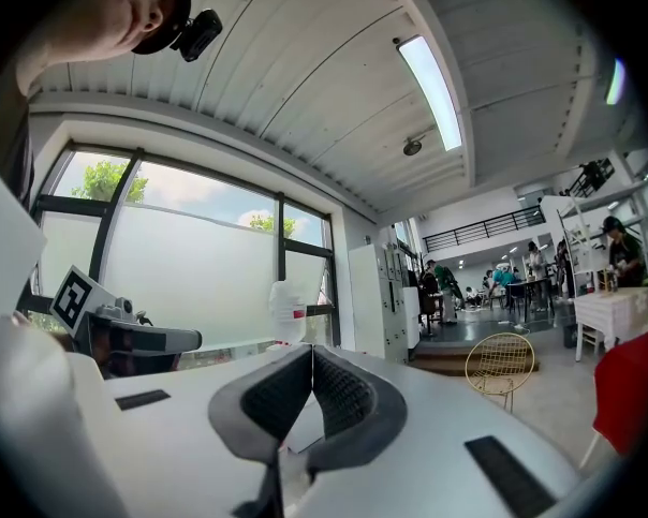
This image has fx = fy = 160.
Out of the surface at (462, 233) and the surface at (363, 182), which one is the farther away?
surface at (462, 233)

delta depth the surface at (269, 267) vs the surface at (225, 338)? Answer in feet. Digits only.
1.6

How far is the surface at (398, 201) from where the picture was taken? Answer in feet. Digits only.
9.5

